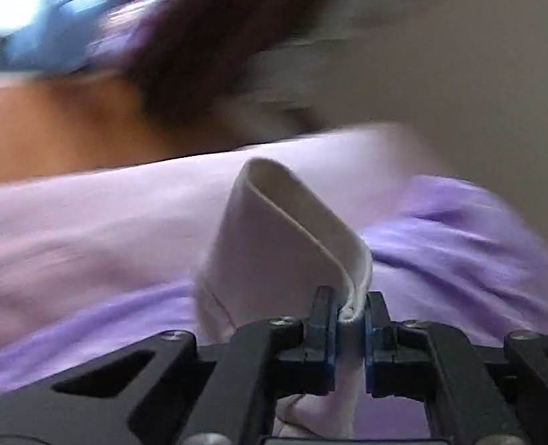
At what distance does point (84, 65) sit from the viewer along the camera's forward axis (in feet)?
4.798

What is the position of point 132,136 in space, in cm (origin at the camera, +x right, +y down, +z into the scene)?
(-41.2, -23.6, 138.0)

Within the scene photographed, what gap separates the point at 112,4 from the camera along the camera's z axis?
1.415 meters

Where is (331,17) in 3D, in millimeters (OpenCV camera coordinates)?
(202, -774, 1767)

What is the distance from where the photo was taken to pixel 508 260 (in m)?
0.767

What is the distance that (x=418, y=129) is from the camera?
185.8 cm

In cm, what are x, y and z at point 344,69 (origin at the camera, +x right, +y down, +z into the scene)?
(27.7, -61.8, 193.5)

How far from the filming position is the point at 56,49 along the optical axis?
4.368 feet

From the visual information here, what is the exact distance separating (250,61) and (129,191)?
4.198 feet

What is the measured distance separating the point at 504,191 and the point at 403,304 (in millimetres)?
1466

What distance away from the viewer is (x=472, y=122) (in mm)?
1756

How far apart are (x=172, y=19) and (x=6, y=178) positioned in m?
0.674

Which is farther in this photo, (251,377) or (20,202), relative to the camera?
(20,202)

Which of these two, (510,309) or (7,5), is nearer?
(510,309)

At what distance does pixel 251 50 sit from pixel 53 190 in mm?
1279

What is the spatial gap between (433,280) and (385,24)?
148.0cm

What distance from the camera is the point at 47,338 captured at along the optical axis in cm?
33.4

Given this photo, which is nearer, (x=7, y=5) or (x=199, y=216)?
(x=199, y=216)

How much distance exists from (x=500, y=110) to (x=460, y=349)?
1848 mm

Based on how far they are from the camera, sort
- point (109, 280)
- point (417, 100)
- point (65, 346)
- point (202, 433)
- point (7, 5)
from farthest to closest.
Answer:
point (417, 100) > point (7, 5) > point (109, 280) > point (65, 346) > point (202, 433)

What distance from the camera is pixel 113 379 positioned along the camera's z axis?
8.6 cm

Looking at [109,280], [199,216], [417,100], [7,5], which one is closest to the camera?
[109,280]

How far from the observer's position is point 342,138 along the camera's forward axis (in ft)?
3.433
